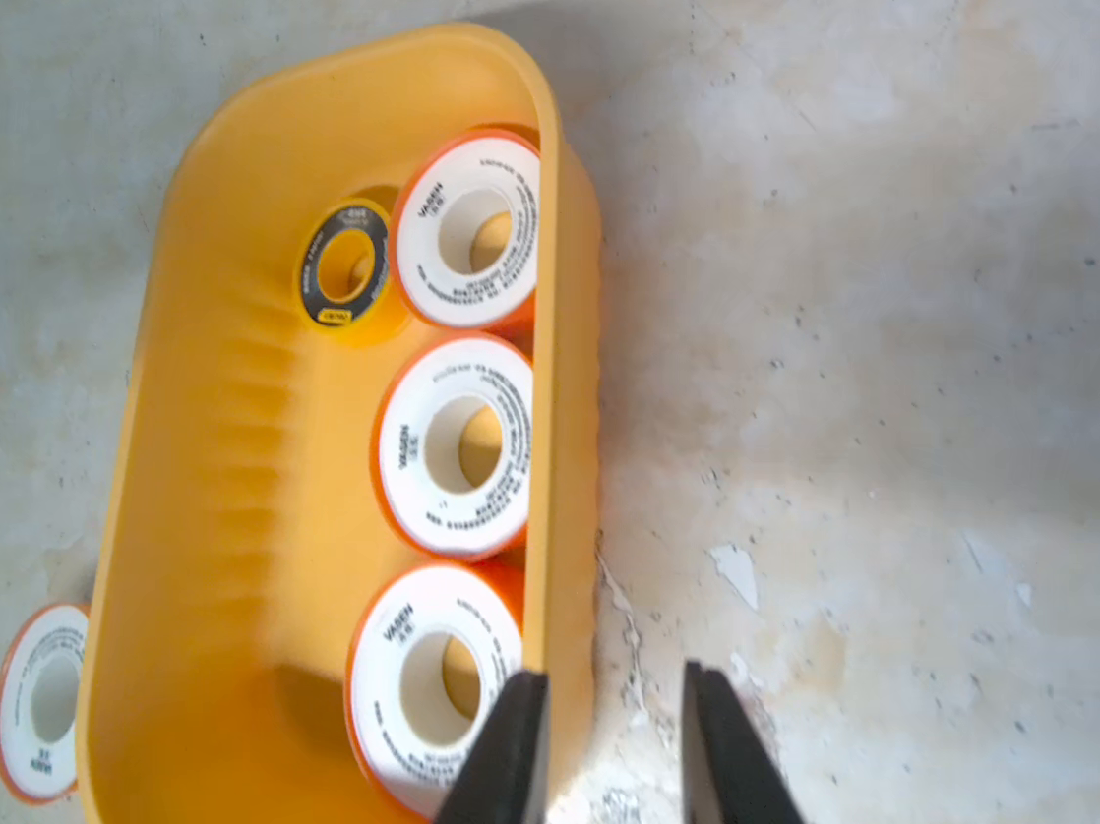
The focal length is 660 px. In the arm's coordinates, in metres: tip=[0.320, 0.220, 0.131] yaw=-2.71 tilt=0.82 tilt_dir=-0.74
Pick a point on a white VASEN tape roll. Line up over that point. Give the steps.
White VASEN tape roll: pixel (410, 733)
Going straight down, the gripper lands at: (740, 617)
Error right in the image ≈ -0.099 m
Error up in the image ≈ -0.035 m
Image right, in the arm's axes = (cos(yaw), sin(yaw)) = (cos(-2.71), sin(-2.71)) = (-0.908, -0.418)
Image up, in the arm's axes = (-sin(yaw), cos(yaw)) = (0.418, -0.908)
Move = error right × image right + error up × image up = -0.099 × (-0.908, -0.418) + (-0.035) × (0.418, -0.908) = (0.075, 0.073) m
Target = tip + move = (0.320, 0.220) + (0.075, 0.073) = (0.395, 0.293) m
Length of the move = √(0.075² + 0.073²) = 0.105 m
Already lined up (within 0.02 m)? 0.105 ≥ 0.02, so no
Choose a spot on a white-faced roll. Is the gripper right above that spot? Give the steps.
White-faced roll: pixel (469, 201)
Going straight down, the gripper lands at: (740, 617)
Error right in the image ≈ -0.088 m
Error up in the image ≈ 0.133 m
Image right, in the arm's axes = (cos(yaw), sin(yaw)) = (cos(-2.71), sin(-2.71)) = (-0.908, -0.418)
Image up, in the arm's axes = (-sin(yaw), cos(yaw)) = (0.418, -0.908)
Move = error right × image right + error up × image up = -0.088 × (-0.908, -0.418) + 0.133 × (0.418, -0.908) = (0.135, -0.084) m
Target = tip + move = (0.320, 0.220) + (0.135, -0.084) = (0.455, 0.136) m
Length of the move = √(0.135² + (-0.084)²) = 0.159 m
Lined up (within 0.02 m)? 0.159 ≥ 0.02, so no
